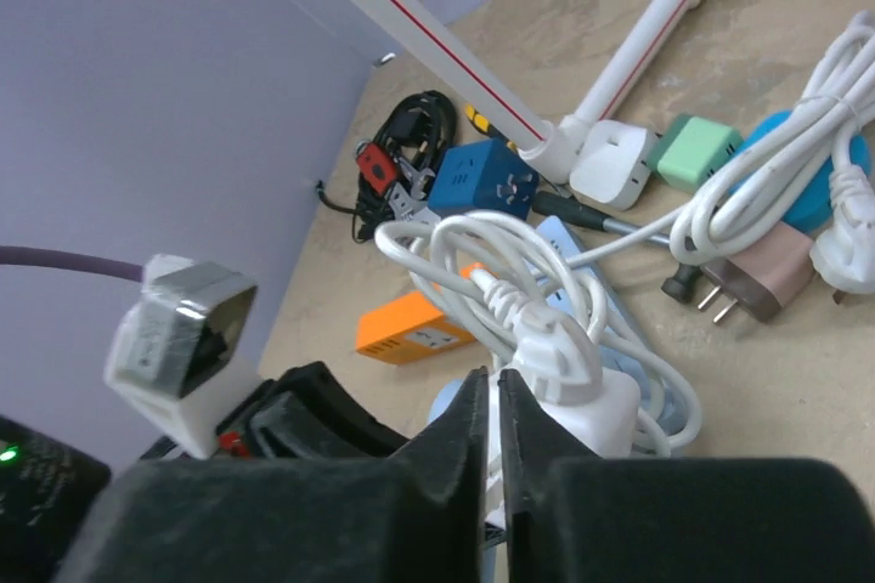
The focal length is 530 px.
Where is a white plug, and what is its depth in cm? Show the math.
Pixel: (851, 252)
Endpoints: (852, 167), (852, 293)
Apparent size = 293 - 167 = 126 px
True size ≈ 5.7 cm
Distance = focal length × true size / apparent size = 530 × 5.7 / 126 = 24.0 cm
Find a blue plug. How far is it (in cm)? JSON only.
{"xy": [808, 213], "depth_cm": 26.5}
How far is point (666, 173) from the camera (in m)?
0.330
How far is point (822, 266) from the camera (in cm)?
23.9
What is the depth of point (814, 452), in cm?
24.0
